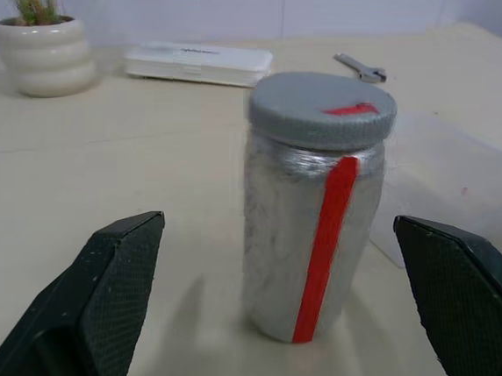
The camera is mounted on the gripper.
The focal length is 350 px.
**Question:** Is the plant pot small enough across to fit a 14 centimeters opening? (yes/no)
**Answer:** yes

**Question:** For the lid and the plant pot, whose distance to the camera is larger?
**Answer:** the plant pot

